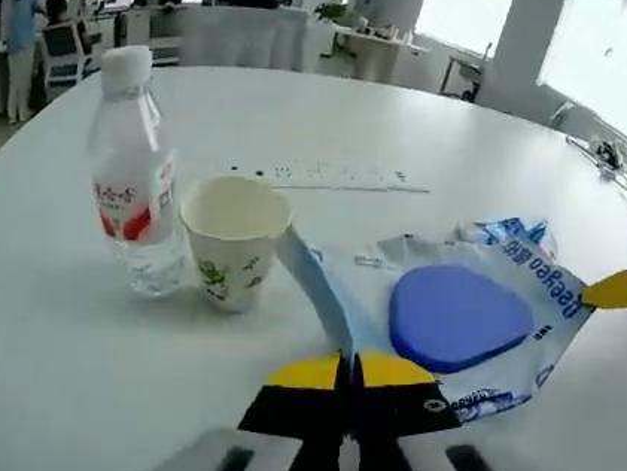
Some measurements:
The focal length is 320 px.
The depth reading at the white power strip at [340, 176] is 40.3 centimetres.
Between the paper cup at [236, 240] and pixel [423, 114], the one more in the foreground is the paper cup at [236, 240].
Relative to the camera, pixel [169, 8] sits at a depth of 171.6 centimetres.
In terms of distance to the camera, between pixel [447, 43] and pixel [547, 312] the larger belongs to pixel [447, 43].
